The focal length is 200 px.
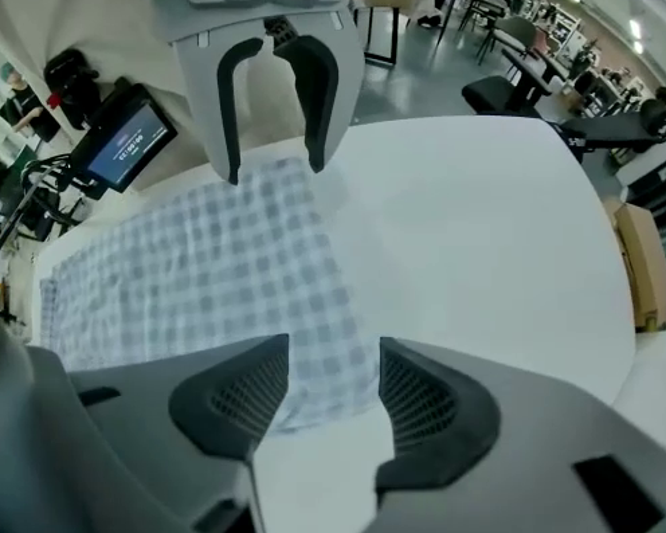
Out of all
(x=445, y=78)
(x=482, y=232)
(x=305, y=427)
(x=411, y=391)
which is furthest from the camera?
(x=445, y=78)

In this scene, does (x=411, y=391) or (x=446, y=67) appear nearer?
(x=411, y=391)

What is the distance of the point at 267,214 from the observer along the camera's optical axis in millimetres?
199

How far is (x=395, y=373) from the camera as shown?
0.079 meters

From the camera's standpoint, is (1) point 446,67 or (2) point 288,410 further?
(1) point 446,67

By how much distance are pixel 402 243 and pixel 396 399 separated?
147 millimetres

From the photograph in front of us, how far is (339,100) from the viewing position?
0.108 meters

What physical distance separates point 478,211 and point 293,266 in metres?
0.220

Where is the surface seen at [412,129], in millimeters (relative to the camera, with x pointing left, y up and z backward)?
(-109, 183, -225)

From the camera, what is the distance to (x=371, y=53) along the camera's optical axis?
4.250 ft

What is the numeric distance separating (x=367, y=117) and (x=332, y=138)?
1435 mm

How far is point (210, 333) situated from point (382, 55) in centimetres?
235.2

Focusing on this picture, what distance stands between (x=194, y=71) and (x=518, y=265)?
340 mm

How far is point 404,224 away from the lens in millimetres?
198

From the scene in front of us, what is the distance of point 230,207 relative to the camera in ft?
0.657

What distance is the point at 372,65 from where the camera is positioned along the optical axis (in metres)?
1.308

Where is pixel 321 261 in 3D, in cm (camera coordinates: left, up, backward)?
(1.1, 0.5, -18.9)

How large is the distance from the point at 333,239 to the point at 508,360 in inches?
9.14

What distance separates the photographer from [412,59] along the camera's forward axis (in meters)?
1.330

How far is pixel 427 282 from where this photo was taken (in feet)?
0.615

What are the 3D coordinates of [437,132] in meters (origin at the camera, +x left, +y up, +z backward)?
(-0.146, 0.184, -0.226)

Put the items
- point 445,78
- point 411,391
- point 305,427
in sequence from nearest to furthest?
point 411,391 → point 305,427 → point 445,78

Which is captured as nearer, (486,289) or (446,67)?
(486,289)
